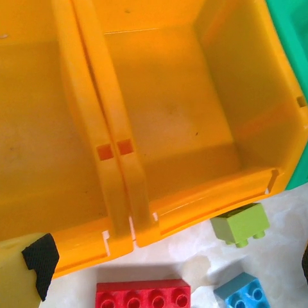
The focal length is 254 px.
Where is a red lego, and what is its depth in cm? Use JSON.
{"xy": [143, 295], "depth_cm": 16.5}
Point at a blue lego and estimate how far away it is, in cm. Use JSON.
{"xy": [244, 292], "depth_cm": 18.5}
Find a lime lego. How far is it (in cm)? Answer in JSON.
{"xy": [240, 223], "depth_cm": 18.2}
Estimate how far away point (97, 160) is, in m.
0.116
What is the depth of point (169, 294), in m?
0.170
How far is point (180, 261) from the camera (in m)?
0.196
